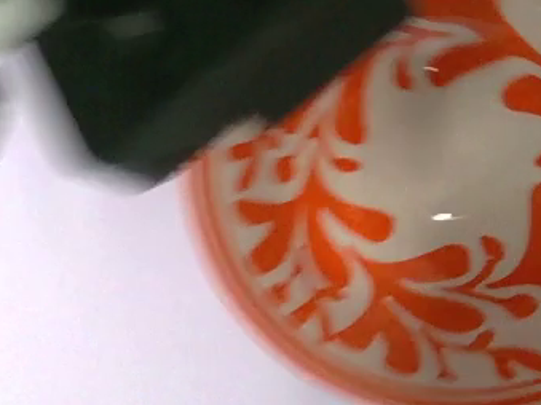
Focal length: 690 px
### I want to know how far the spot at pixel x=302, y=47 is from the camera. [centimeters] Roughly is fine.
9 centimeters

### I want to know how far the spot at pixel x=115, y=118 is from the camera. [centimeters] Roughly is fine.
9 centimeters

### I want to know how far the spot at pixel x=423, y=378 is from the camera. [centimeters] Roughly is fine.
17 centimeters

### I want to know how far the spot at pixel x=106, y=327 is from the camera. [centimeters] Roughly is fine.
46 centimeters

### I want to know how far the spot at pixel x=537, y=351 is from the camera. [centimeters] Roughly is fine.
17 centimeters

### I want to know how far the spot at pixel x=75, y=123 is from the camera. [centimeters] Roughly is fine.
9 centimeters

